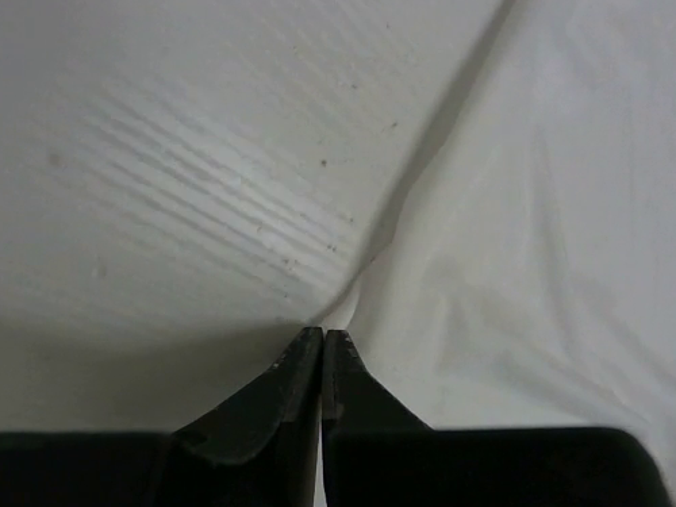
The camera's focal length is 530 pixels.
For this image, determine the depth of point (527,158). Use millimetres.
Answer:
Approximately 200 mm.
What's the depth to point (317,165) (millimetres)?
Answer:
Roughly 146 mm from the viewpoint.
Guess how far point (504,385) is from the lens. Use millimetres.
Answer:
Estimated at 212 mm.
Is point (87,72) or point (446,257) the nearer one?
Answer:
Pretty sure it's point (87,72).
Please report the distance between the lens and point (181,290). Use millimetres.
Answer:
I'd estimate 127 mm.
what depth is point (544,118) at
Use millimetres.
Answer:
I'd say 203 mm.
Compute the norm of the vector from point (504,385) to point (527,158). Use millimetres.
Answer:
Just about 90 mm.
